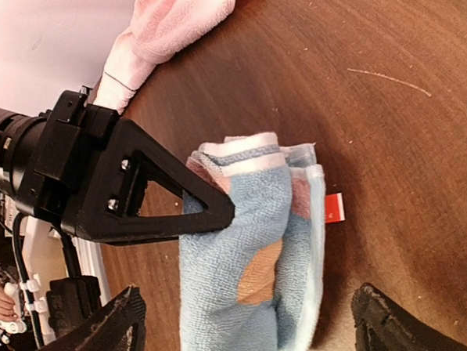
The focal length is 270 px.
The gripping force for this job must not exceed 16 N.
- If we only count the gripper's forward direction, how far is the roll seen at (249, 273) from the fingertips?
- Approx. 2.4 cm.
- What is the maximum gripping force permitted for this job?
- The maximum permitted gripping force is 16 N.
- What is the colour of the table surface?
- Brown
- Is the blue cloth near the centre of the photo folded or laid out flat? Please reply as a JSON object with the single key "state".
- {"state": "folded"}
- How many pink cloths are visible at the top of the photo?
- There is one pink cloth at the top of the photo.
